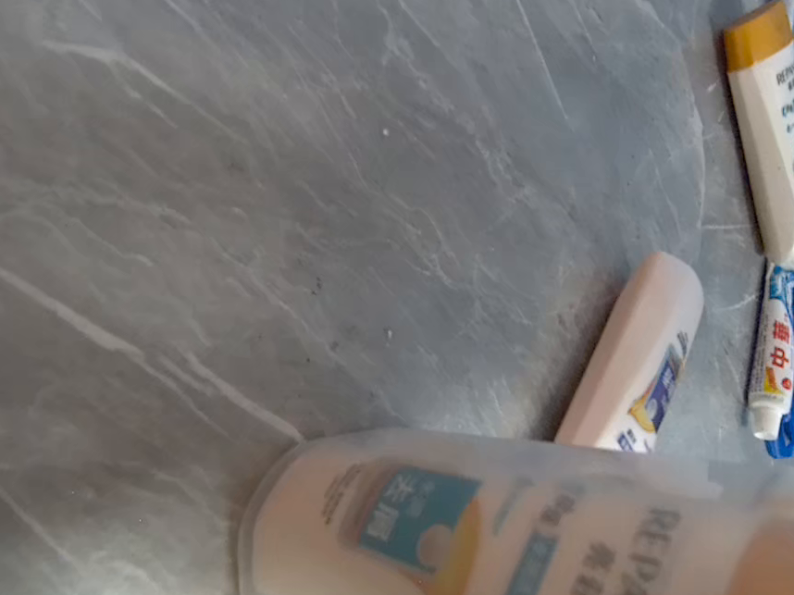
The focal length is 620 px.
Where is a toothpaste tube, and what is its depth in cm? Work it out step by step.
Pixel: (771, 375)
Endpoints: (763, 439), (789, 266)
Span in the image = sqrt((789 - 763)^2 + (439 - 266)^2) = 175 px
Real span: about 9.5 cm
Distance from the camera = focal length * real span / span in the image = 620 * 9.5 / 175 = 33.7 cm
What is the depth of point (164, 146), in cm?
13.3
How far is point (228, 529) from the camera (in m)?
0.145
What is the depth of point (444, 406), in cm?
18.9
